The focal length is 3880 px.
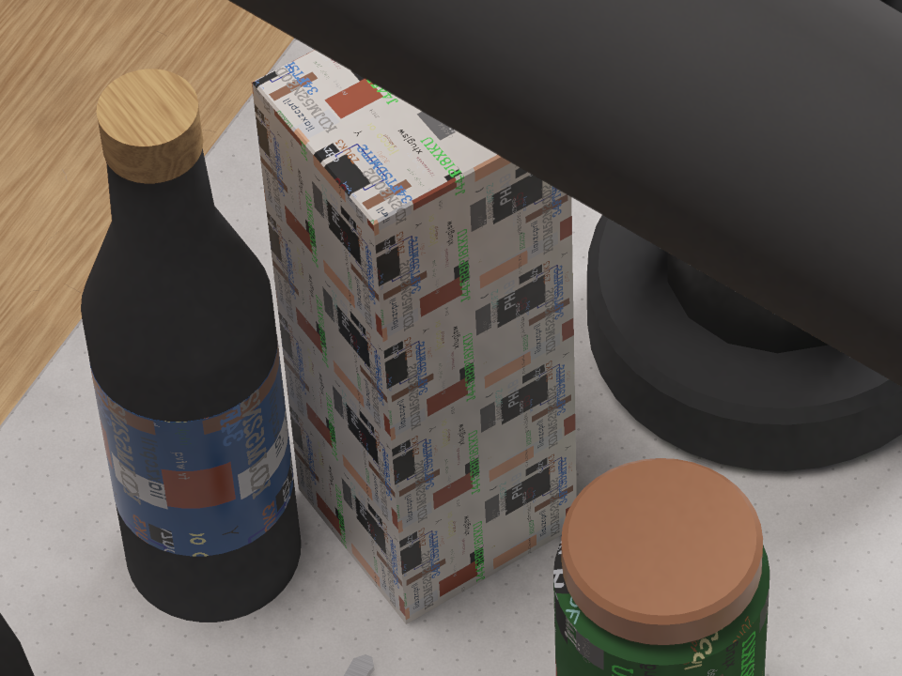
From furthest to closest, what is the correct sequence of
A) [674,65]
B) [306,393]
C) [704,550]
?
[306,393] > [704,550] > [674,65]

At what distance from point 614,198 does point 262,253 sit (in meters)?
0.671

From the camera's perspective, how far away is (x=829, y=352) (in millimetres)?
1321

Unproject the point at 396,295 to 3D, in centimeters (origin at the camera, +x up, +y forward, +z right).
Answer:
(1.3, 116.3, -1.6)

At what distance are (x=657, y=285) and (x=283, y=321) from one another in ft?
0.498

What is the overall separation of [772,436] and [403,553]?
0.452 ft

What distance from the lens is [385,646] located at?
129.7cm

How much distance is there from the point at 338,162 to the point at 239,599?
0.210 meters

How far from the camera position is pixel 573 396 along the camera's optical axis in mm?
1263

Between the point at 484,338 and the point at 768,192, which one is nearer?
the point at 768,192

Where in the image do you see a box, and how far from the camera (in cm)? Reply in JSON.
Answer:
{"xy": [417, 332], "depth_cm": 118.4}

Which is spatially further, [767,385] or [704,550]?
[767,385]

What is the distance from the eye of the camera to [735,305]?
4.289ft

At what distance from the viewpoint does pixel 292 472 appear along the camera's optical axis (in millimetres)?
1288

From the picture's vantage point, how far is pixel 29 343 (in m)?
2.220

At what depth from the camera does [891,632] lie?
1.293 metres

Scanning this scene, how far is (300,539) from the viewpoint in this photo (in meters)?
1.320

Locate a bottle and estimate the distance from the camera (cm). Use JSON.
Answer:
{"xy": [186, 369], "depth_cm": 119.4}

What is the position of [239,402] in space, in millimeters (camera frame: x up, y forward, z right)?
(-20, 1217, -66)
